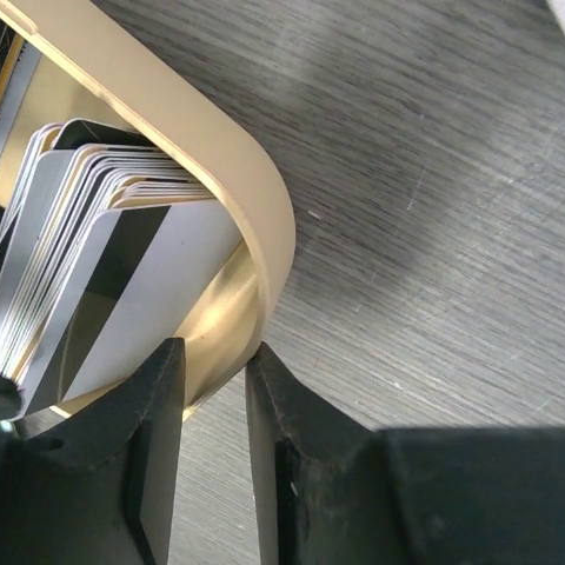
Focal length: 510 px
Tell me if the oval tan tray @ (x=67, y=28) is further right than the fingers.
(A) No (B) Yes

(A) No

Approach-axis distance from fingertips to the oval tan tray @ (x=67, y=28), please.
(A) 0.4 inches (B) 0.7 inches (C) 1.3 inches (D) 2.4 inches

(C) 1.3 inches

